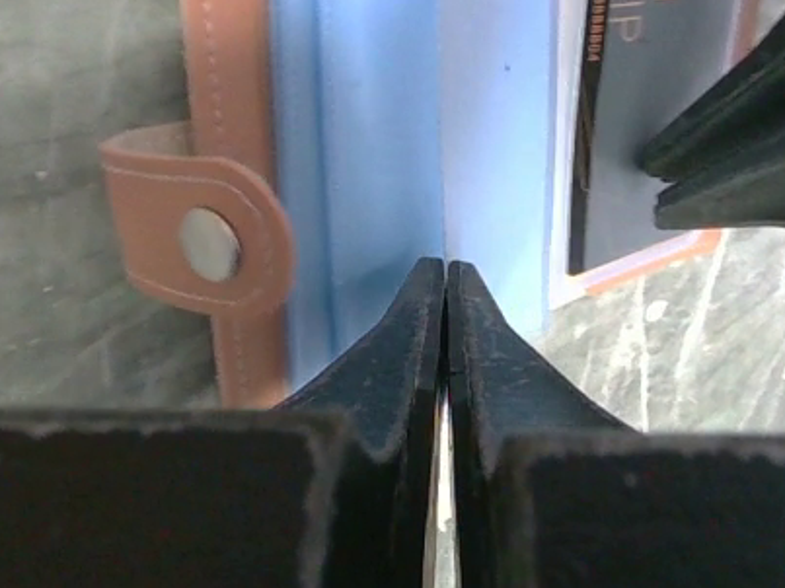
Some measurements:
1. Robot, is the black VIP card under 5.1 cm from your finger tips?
no
